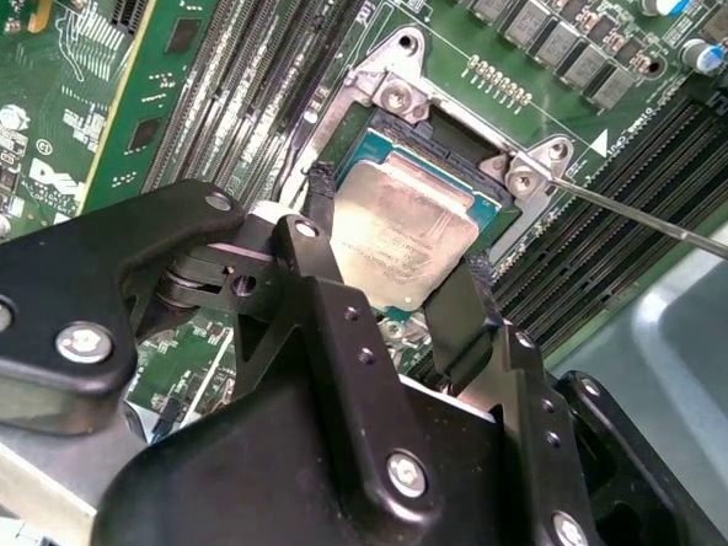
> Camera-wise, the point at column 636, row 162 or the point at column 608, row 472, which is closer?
The point at column 608, row 472.
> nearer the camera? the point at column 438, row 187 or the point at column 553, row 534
The point at column 553, row 534.
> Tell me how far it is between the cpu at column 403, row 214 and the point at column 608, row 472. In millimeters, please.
80mm.
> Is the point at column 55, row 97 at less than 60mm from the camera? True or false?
False.
